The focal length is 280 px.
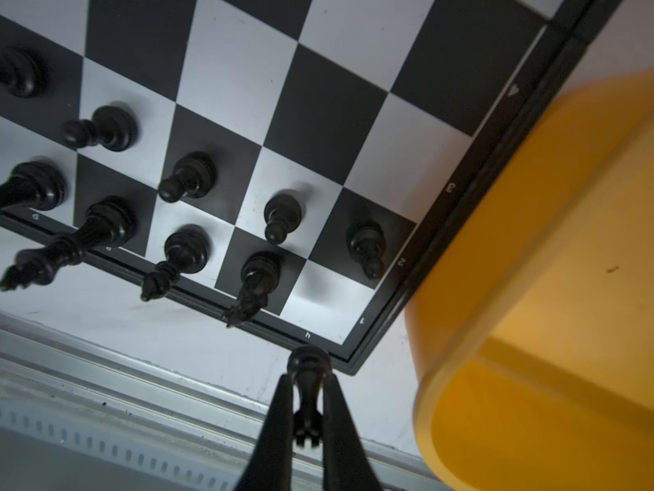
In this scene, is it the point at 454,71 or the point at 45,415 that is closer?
the point at 454,71

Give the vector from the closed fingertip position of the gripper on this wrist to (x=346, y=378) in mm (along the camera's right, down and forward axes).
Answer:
(21, 35, 90)

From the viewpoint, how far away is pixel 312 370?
103 mm

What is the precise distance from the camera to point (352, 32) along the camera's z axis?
0.295 ft

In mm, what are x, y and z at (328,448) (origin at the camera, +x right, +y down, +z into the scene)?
(0, 44, 66)

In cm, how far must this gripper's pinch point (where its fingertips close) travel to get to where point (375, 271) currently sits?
4.6

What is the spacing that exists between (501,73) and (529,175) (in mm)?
34

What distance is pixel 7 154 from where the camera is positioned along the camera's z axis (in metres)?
0.107

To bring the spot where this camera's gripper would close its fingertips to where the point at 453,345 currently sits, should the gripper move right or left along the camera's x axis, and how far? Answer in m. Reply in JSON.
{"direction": "right", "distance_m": 0.047}

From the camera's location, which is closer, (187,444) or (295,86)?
(295,86)

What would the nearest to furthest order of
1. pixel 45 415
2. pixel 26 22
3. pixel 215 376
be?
1. pixel 26 22
2. pixel 215 376
3. pixel 45 415

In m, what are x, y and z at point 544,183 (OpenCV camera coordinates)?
(0.063, -0.017, 0.085)

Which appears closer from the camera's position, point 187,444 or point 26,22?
point 26,22

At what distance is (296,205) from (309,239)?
0.017 m

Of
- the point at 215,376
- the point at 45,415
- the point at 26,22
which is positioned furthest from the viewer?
the point at 45,415

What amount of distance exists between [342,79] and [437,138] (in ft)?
0.134

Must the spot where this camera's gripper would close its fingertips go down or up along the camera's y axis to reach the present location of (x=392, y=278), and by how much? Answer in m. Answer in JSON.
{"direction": "up", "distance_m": 0.032}

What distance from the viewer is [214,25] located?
88 millimetres

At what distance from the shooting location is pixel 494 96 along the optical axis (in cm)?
9.9

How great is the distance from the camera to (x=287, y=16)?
0.088 metres

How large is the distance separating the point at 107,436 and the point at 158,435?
1.79 inches

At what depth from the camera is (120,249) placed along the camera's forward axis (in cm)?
12.5

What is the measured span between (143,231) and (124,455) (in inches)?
8.88

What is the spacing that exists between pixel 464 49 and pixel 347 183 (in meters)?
0.057

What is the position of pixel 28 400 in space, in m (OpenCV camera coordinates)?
(-0.234, 0.114, 0.202)

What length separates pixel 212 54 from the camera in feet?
0.301

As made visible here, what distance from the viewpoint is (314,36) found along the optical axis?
3.56 inches
